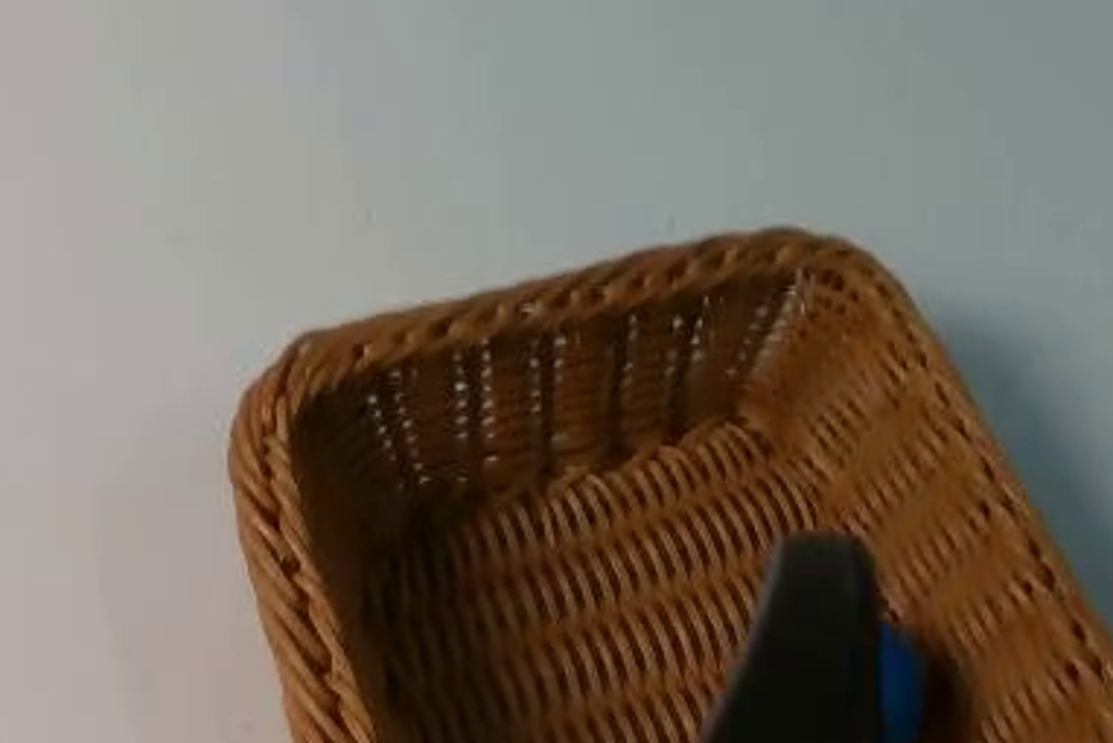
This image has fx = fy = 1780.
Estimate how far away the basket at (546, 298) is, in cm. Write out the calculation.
Actual size ≈ 20.5 cm
Edges: (237, 520), (1038, 520)
Apparent size = 1038 - 237 = 801 px
Distance = focal length × actual size / apparent size = 1780 × 20.5 / 801 = 45.6 cm
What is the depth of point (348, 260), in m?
0.555
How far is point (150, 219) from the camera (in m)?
0.547
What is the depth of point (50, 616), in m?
0.464
